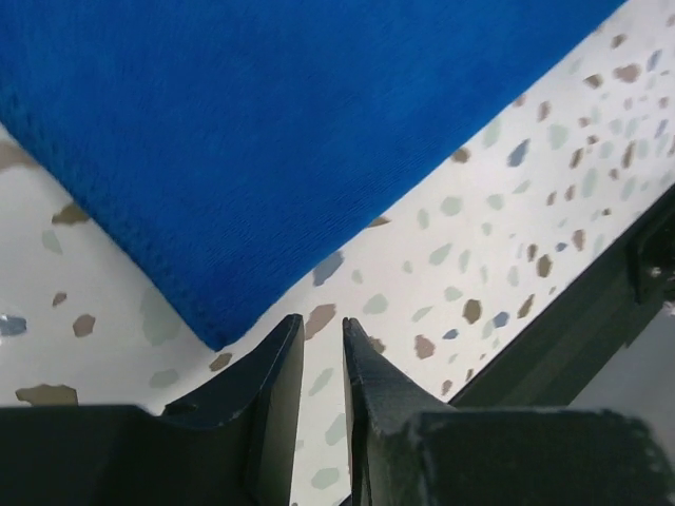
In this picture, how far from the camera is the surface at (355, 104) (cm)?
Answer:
16 centimetres.
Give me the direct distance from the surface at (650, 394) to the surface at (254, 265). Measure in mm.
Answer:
508 millimetres.
